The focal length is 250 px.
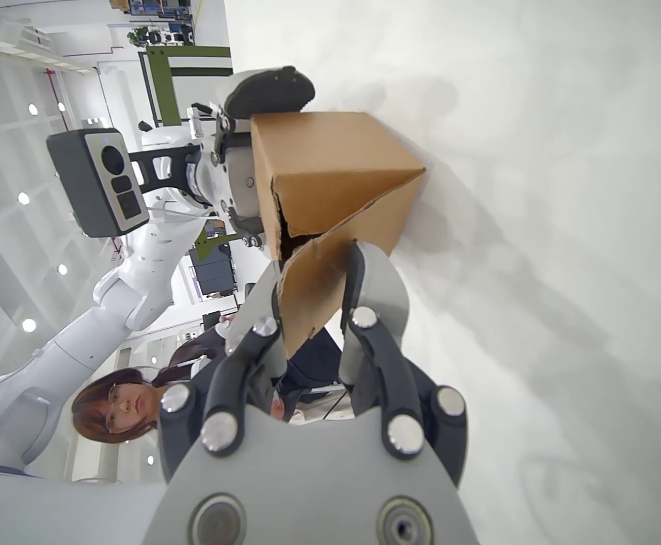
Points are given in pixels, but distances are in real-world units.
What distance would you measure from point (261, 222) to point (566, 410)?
0.22m

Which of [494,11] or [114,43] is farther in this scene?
[114,43]

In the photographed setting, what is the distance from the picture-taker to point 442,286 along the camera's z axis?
15.5 cm

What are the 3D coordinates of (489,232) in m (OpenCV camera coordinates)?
(0.084, -0.015, 0.118)

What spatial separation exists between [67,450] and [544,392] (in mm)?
5860

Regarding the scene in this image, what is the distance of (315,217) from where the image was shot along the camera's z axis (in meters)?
0.12

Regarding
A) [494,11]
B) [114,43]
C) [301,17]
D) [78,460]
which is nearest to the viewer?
[494,11]

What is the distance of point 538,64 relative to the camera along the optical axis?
0.265ft

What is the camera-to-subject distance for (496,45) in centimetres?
9.1

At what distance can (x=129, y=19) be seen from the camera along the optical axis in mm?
3930

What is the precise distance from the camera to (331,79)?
200mm

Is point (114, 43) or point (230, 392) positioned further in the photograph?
point (114, 43)

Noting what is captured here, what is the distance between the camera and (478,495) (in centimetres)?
16.9

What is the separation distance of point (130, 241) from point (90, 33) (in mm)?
7180

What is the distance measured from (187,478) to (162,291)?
1.550 ft

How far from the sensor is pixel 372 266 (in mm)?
98

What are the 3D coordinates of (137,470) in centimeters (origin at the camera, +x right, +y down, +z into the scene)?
(-301.2, 346.0, 376.9)

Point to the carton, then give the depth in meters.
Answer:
(330,170), 0.114 meters
